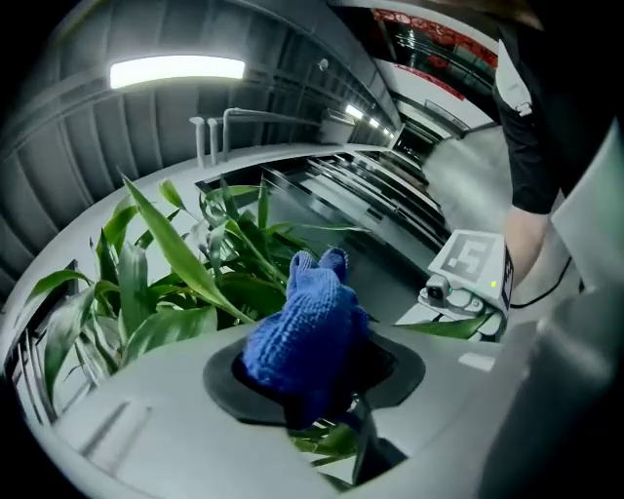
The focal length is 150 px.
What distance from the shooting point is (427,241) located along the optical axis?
5.120 feet

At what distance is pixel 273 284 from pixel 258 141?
2494 mm

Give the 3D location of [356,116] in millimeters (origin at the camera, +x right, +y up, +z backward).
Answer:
(1246, 3490, -3079)

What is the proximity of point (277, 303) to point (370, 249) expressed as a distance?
3.895 ft

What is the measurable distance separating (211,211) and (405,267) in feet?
4.62

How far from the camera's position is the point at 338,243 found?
1.18m

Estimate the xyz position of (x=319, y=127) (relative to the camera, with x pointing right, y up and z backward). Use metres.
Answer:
(0.189, 2.362, -2.436)

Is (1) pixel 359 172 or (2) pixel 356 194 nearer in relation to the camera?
(2) pixel 356 194

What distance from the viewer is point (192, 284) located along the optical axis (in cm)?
13.9

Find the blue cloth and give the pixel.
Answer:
(304,327)

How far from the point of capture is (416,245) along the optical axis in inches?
57.77

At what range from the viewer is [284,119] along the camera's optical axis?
1.63 m

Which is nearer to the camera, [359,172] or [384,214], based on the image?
[384,214]

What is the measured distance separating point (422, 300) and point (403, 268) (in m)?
1.26

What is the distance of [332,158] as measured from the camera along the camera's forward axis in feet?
8.16

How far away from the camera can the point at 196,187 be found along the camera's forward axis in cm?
97.9

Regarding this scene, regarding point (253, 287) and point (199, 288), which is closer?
point (199, 288)

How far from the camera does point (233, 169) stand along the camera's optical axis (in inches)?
51.83
